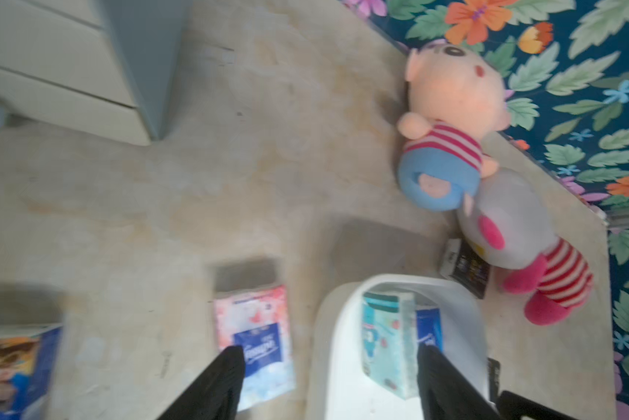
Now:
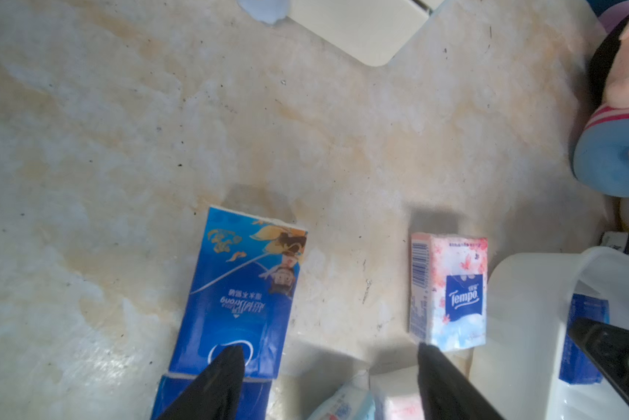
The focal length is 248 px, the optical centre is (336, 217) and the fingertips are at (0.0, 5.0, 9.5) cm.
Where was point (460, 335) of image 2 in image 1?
[260, 388]
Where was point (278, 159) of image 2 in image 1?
[31, 257]
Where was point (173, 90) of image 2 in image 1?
out of view
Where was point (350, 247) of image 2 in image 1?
[138, 324]
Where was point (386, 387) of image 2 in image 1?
out of view
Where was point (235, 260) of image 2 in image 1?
out of view
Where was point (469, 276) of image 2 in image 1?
[261, 328]
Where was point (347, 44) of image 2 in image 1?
[104, 132]
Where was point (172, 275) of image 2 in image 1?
out of view
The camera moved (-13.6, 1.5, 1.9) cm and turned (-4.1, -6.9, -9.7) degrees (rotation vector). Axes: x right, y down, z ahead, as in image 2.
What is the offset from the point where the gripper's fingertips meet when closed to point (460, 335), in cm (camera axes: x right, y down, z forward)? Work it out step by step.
Same point in image 1: (260, 388)
Lens distortion: small
Corrected for the turn = (260, 388) rotated by (4.1, 6.9, 9.7) degrees = (270, 346)
Disparity in x = 270 − 460 = -190 px
Pixels from centre = 270 − 336 = -66 px
Depth = (focal length × move right − pixels from centre × move ahead) / disparity = (248 × (-13.6) − (-66) × 1.9) / (-190) = (-3372.8 − (-125.4)) / (-190) = -3247.4 / (-190) = 17.1 cm
Right of the camera ≈ 8.6 cm
Down from the camera ≈ 7.6 cm
Offset = (right, down, depth) − fingertips = (8.6, 7.6, 17.1) − (0.0, 5.0, 9.5) = (8.6, 2.6, 7.6) cm
Between the fingers? no
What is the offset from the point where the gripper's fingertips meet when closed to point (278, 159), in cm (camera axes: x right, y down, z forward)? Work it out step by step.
Same point in image 1: (31, 257)
Lens distortion: small
Corrected for the turn = (31, 257) rotated by (4.1, 6.9, 9.7) degrees = (96, 192)
Disparity in x = 96 − 278 = -182 px
Pixels from centre = 96 − 336 = -240 px
Depth = (focal length × move right − pixels from centre × move ahead) / disparity = (248 × (-13.6) − (-240) × 1.9) / (-182) = (-3372.8 − (-456)) / (-182) = -2916.8 / (-182) = 16.0 cm
Right of the camera ≈ -3.7 cm
Down from the camera ≈ -3.5 cm
Offset = (right, down, depth) − fingertips = (-3.7, -3.5, 16.0) − (0.0, 5.0, 9.5) = (-3.7, -8.5, 6.5) cm
Between the fingers? no
